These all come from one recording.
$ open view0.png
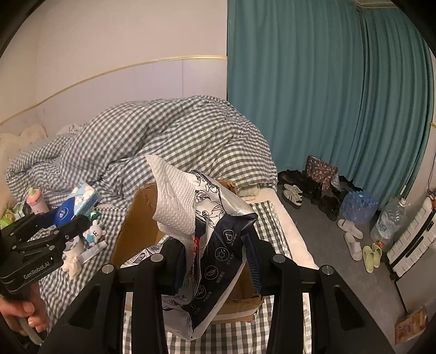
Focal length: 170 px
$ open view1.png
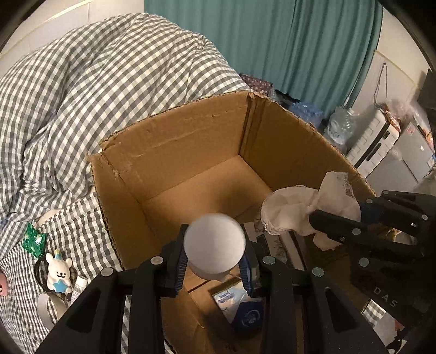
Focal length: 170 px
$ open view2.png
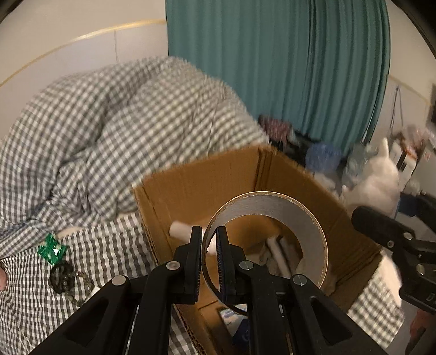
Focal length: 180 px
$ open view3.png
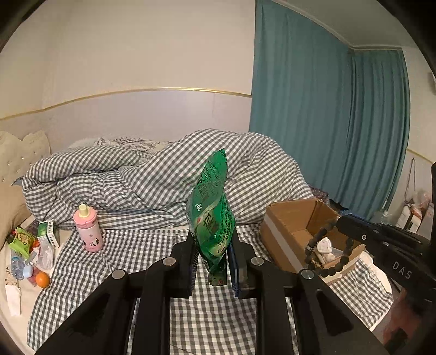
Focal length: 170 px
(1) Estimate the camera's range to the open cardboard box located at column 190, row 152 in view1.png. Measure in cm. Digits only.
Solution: 24.5
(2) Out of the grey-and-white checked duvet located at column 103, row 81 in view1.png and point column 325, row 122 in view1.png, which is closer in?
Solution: grey-and-white checked duvet located at column 103, row 81 in view1.png
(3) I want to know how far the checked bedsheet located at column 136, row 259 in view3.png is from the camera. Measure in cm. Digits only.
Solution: 44.0
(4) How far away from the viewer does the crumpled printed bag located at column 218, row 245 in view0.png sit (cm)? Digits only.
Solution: 10.9
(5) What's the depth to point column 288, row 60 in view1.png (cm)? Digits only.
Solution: 141.5
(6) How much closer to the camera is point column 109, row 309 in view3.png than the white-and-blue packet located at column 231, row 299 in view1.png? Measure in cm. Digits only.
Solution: 13.2
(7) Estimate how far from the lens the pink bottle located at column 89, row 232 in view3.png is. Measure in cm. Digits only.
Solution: 40.5
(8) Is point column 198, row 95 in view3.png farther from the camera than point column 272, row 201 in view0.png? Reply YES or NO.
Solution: YES.
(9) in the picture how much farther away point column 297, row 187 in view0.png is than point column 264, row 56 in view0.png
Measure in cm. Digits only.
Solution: 46.3
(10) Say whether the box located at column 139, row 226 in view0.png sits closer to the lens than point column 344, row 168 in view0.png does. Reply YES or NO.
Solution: YES.
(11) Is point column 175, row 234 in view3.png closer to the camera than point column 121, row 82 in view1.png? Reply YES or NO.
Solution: NO.
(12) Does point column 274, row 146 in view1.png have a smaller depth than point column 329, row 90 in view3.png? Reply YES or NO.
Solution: YES.
